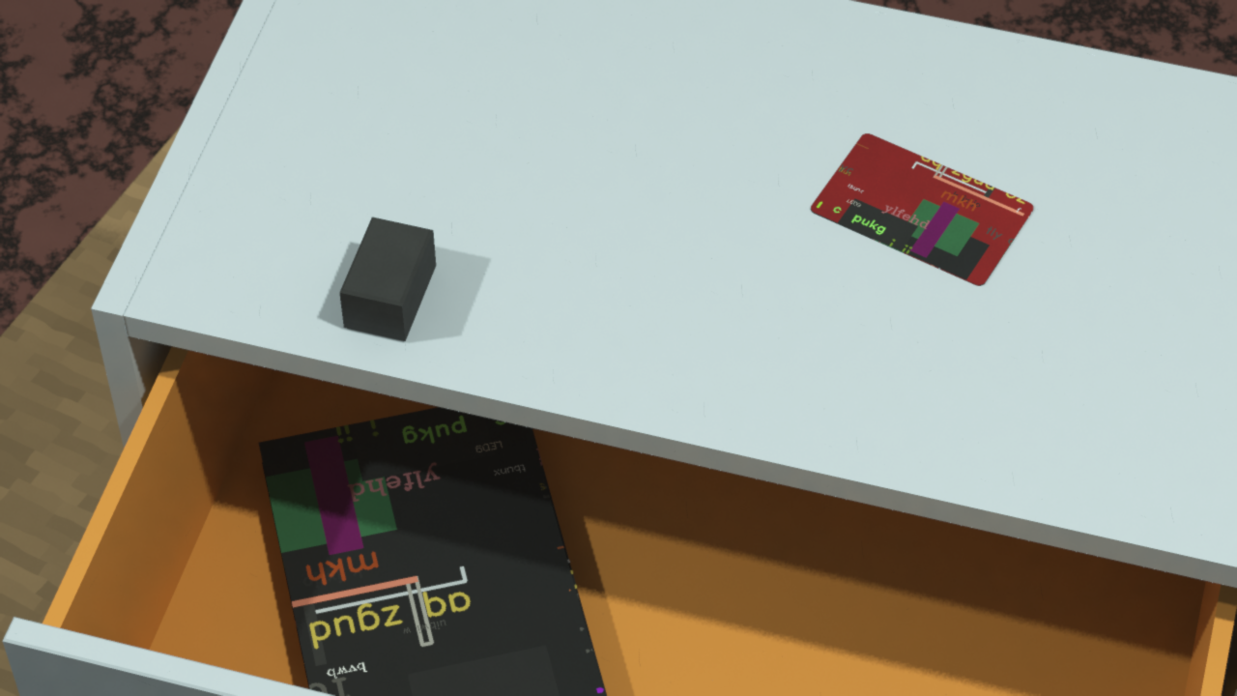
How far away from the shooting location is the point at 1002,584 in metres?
1.366

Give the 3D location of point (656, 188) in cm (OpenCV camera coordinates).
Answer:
(1.7, -7.1, 130.5)

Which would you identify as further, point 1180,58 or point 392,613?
point 1180,58

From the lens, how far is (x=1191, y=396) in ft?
4.052

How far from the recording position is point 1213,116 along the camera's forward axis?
52.40 inches

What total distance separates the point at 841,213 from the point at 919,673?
216mm

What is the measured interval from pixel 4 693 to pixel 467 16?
582 millimetres

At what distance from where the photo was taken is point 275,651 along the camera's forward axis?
4.409ft

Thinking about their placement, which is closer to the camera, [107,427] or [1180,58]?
[107,427]

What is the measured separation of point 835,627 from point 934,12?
1.759 m

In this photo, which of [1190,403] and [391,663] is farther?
[391,663]

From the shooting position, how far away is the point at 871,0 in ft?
9.970

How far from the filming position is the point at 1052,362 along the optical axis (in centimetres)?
124.6

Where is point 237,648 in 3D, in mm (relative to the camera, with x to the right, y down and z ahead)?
(-175, 138, 1345)

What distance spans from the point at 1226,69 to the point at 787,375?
6.057 ft

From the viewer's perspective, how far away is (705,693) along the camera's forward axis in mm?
1330

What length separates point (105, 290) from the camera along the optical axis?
4.166 feet
